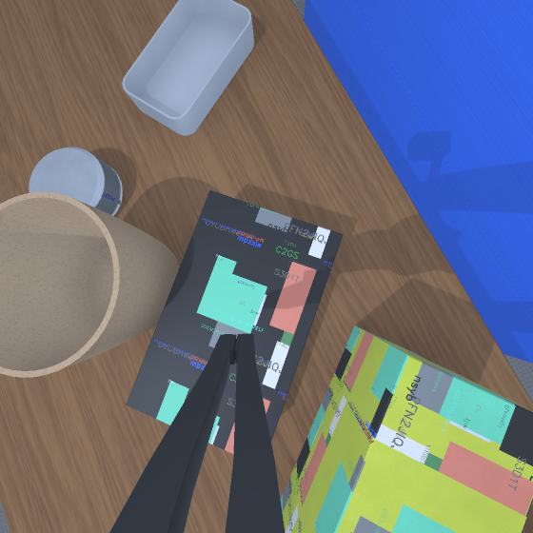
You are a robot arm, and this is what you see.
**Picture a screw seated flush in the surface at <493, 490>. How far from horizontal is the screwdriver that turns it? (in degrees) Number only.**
90

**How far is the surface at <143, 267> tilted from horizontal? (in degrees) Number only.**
88

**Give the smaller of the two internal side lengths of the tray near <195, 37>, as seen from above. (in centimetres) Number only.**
8.4

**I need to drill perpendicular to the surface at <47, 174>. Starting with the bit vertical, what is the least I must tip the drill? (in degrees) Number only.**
0

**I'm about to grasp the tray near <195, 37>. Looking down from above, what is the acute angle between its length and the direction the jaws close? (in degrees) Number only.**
55

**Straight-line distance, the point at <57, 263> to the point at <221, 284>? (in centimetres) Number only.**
16.8

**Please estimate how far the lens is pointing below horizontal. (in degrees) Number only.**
84

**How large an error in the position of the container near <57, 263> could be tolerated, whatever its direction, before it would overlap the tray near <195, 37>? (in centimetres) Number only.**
12.5

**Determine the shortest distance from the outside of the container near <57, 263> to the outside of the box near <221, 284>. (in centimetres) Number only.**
0.6

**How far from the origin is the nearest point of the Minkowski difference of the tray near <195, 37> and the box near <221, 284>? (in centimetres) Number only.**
10.3

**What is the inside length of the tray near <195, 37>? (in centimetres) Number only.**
14.7

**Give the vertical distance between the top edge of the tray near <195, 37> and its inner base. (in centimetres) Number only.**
2.3

